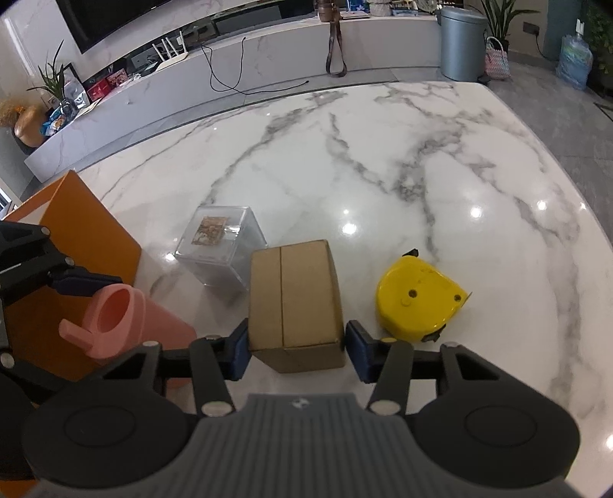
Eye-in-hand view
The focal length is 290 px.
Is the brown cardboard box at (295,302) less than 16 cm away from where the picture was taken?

Yes.

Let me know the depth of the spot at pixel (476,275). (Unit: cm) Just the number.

18.2

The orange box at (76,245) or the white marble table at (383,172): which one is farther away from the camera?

white marble table

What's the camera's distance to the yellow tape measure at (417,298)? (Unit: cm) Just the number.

16.4

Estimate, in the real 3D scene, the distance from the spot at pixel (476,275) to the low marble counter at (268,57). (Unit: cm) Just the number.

151.3

